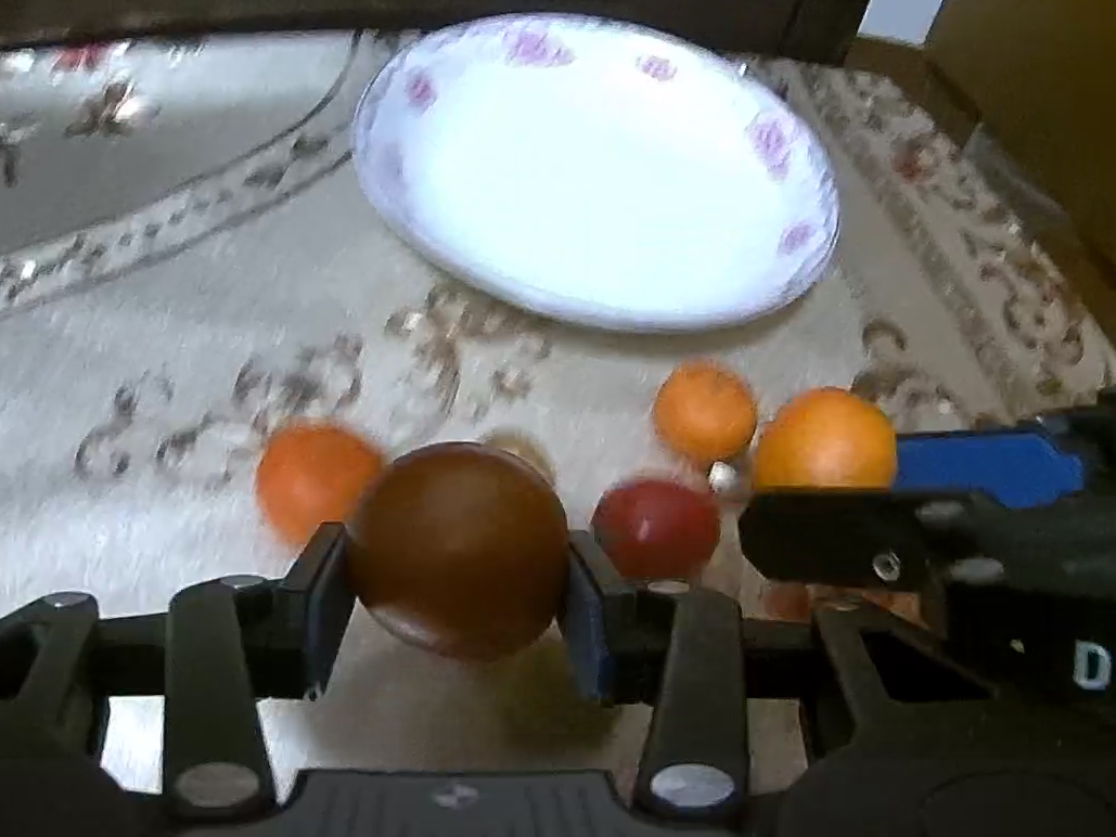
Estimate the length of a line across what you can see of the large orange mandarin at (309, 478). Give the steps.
Real size: about 3.0 cm
Opposite edges: (274, 529), (344, 428)
Size in pixels = sqrt((344 - 274)^2 + (529 - 428)^2) = 123 px
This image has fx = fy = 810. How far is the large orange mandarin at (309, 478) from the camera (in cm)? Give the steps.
Depth = focal length * real size / size in pixels = 810 * 3.0 / 123 = 19.8 cm
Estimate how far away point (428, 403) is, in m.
0.24
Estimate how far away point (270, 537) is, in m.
0.20
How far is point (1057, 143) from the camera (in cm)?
64.9
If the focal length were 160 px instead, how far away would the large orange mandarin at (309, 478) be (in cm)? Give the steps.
Depth = focal length * real size / size in pixels = 160 * 3.0 / 123 = 3.9 cm
